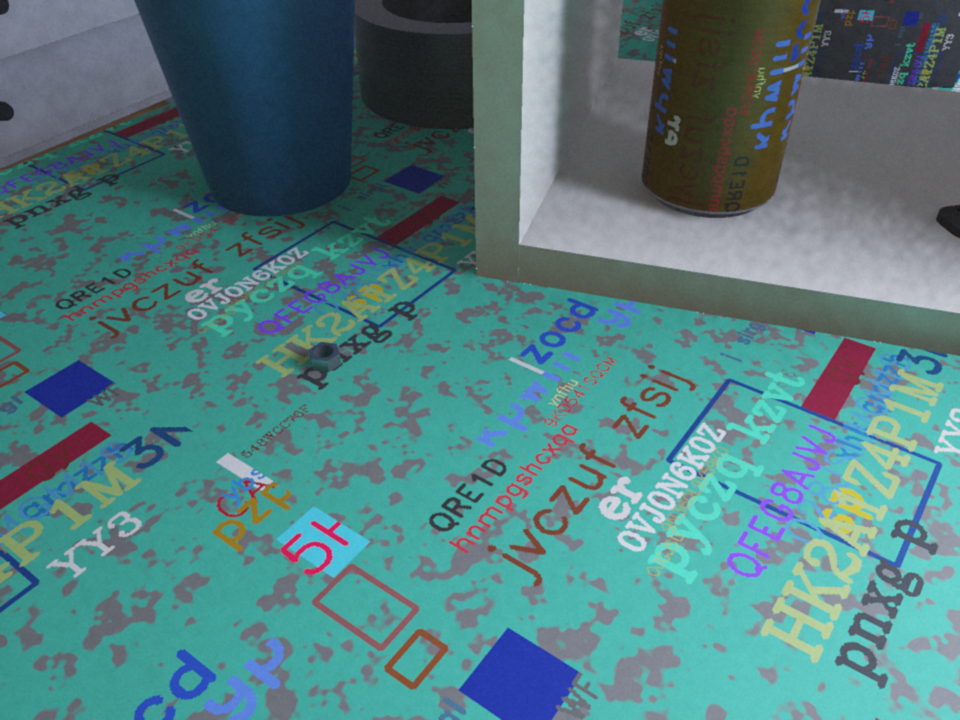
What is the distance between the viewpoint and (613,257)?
30.5cm

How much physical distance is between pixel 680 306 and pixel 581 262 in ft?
0.130

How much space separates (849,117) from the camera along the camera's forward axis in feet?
1.300

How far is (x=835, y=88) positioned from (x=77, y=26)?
3.609 feet

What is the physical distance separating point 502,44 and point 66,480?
18.8cm

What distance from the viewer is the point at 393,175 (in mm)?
392

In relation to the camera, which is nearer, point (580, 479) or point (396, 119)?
point (580, 479)

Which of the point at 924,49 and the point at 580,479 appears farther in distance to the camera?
the point at 924,49

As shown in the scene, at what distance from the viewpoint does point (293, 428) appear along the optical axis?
0.262 metres

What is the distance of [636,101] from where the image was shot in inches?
16.29

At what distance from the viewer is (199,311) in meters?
0.311

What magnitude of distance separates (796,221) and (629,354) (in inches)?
3.69

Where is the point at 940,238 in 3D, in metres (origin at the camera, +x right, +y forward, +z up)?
(0.171, 0.312, 0.045)

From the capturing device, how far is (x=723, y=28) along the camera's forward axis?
10.95 inches

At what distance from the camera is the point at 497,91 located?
277 millimetres

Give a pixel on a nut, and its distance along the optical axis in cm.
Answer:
[328,355], 28.9 cm

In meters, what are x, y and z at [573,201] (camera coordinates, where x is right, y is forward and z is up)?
(0.038, 0.337, 0.064)

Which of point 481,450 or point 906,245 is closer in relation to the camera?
point 481,450
